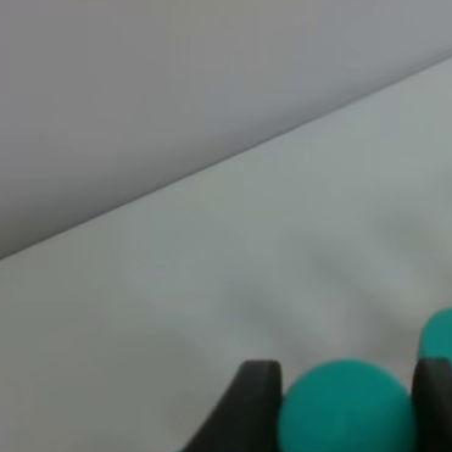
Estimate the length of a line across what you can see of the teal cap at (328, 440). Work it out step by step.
True span ≈ 1.9 cm
Edge pixels: (278, 440), (414, 440)
Span in the image = 414 − 278 = 136 px
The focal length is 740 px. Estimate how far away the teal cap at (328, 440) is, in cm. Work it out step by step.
Depth = focal length × true span ÷ span in the image = 740 × 1.9 ÷ 136 = 10.3 cm
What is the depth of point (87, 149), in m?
0.355
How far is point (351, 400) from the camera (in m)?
0.106
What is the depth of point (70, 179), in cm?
36.3
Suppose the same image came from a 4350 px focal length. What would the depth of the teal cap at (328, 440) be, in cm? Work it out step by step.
Depth = focal length × true span ÷ span in the image = 4350 × 1.9 ÷ 136 = 60.8 cm
